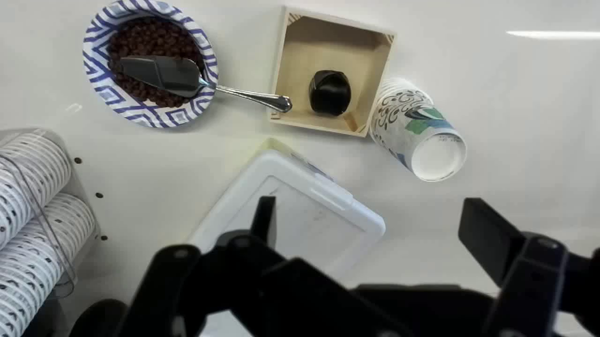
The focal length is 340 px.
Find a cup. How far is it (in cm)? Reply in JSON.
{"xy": [411, 129], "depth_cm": 36.8}
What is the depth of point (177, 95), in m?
0.448
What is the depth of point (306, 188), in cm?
41.0
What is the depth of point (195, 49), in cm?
41.9
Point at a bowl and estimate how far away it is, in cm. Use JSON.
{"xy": [142, 113], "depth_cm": 44.2}
